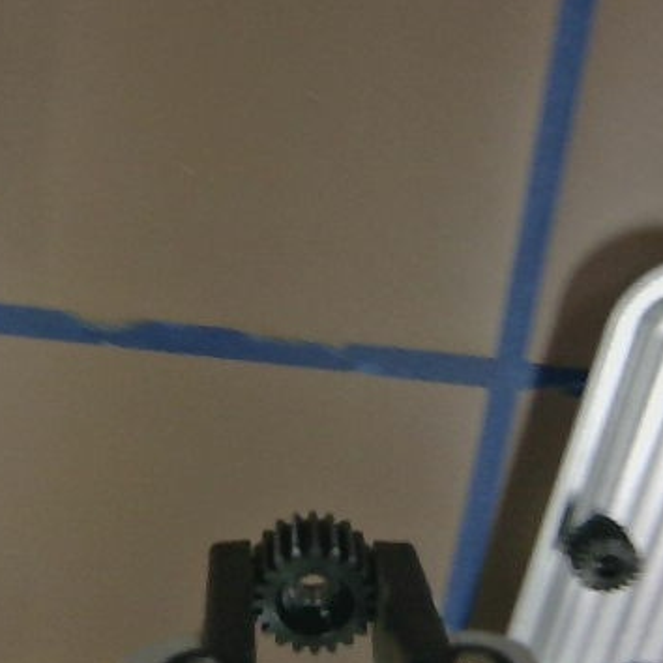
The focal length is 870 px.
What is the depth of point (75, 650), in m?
0.313
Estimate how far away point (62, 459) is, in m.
0.287
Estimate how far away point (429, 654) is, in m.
0.114
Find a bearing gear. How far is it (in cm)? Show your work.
Pixel: (315, 592)
Edges: (306, 518), (320, 648)
Span in the image = sqrt((320 - 306)**2 + (648 - 518)**2) = 131 px
Real span ~ 2.1 cm
Depth = focal length * real span / span in the image = 870 * 2.1 / 131 = 13.9 cm
